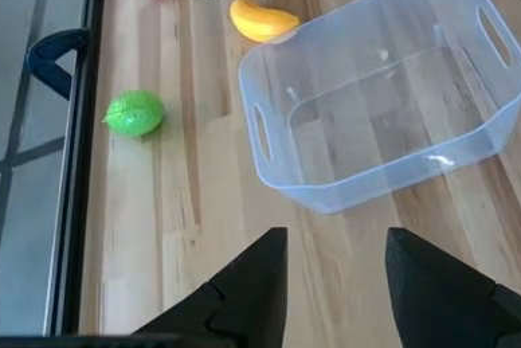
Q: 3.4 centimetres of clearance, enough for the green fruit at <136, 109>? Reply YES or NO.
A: NO.
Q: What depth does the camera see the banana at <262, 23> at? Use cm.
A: 46.0 centimetres.
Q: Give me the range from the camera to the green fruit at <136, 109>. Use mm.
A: 450 millimetres.
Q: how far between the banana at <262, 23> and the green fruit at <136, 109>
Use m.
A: 0.160 metres.
